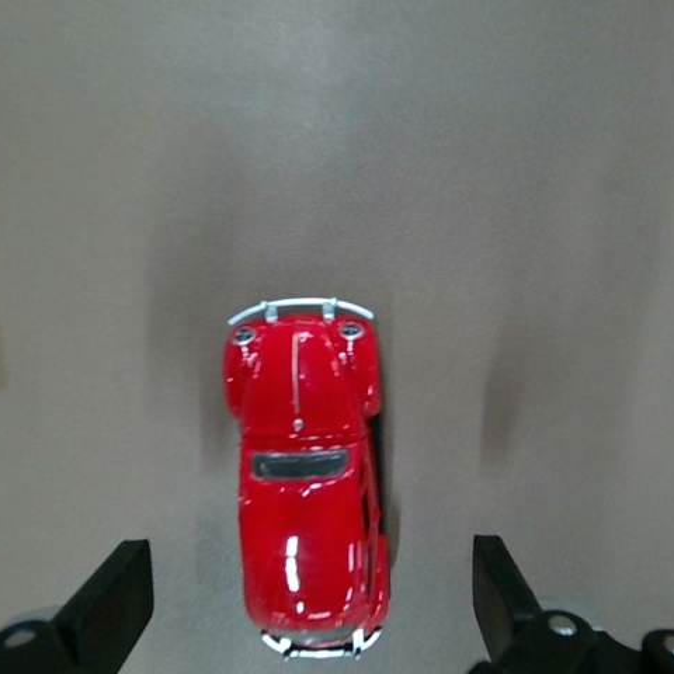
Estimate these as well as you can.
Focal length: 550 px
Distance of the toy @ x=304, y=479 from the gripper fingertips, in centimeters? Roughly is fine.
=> 3cm
